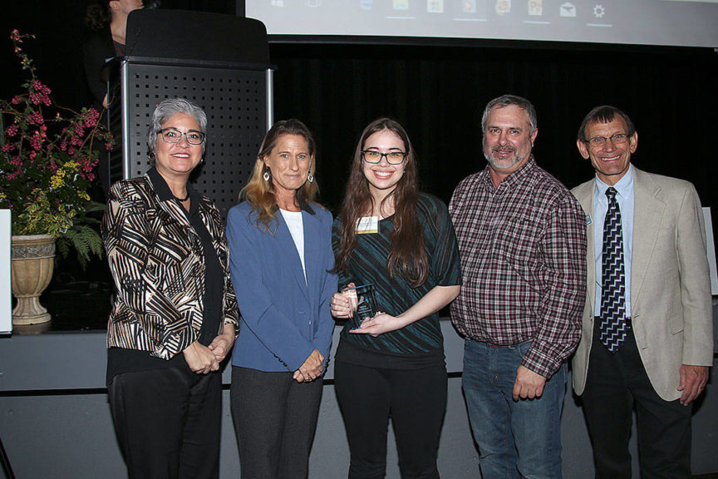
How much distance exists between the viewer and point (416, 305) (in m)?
1.64

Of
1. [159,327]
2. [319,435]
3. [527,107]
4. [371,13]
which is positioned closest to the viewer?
[159,327]

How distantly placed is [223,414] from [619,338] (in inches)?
62.3

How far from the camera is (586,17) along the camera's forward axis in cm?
298

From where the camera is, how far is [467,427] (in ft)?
8.10

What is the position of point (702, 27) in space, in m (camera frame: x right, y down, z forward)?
(1.99, -1.23, 3.10)

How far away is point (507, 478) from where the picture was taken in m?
1.86

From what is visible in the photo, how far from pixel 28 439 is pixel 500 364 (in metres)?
1.86

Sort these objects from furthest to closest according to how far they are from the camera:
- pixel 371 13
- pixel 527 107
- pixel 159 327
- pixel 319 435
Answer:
pixel 371 13 → pixel 319 435 → pixel 527 107 → pixel 159 327

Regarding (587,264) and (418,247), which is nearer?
(418,247)

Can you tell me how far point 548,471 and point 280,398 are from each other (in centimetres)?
89

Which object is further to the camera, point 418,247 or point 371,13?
point 371,13

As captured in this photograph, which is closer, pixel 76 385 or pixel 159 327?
pixel 159 327

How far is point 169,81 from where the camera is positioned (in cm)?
197

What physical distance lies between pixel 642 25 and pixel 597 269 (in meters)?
1.87

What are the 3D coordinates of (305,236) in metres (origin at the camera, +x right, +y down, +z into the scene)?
(-0.17, -0.01, 1.69)

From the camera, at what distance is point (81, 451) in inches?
84.9

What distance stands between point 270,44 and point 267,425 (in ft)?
6.99

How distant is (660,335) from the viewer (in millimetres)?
1843

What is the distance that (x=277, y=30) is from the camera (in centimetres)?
276

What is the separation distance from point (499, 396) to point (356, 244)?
2.40ft

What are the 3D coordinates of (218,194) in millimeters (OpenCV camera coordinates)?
(-545, -176, 2069)

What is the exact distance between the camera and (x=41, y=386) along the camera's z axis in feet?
6.50
